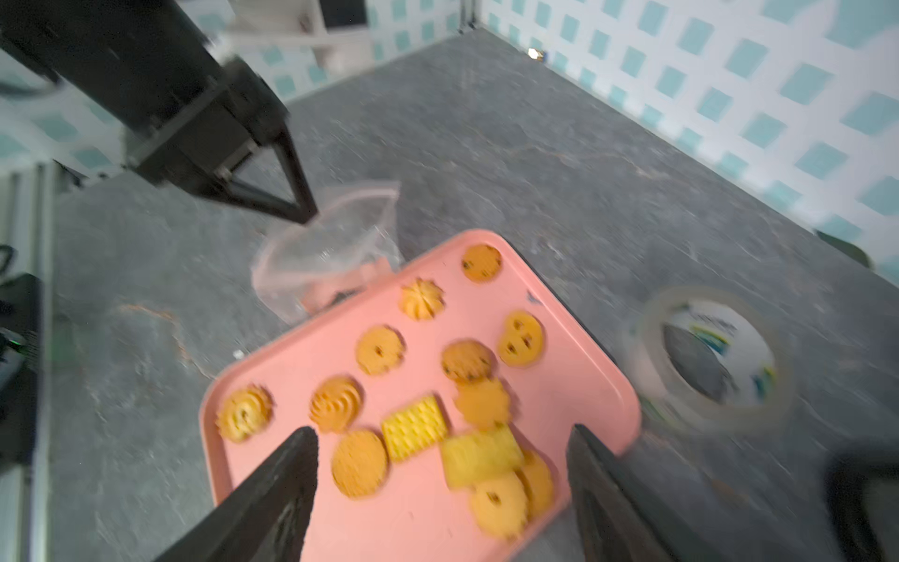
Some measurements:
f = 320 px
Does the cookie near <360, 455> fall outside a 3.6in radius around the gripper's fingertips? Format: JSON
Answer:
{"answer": true}
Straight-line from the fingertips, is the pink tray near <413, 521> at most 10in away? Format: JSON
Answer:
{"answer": true}
